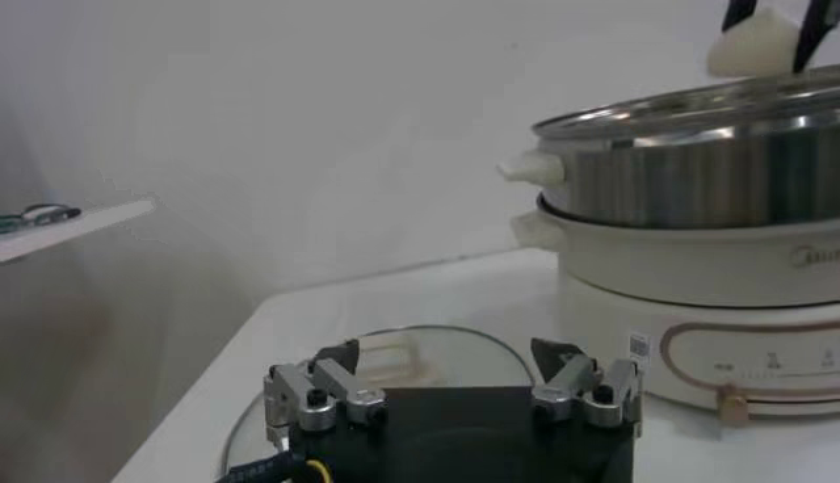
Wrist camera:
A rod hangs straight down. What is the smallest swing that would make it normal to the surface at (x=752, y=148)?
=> approximately 87 deg
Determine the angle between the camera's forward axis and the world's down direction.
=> approximately 74 deg
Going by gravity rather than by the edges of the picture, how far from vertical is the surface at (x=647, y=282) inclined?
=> approximately 2 deg
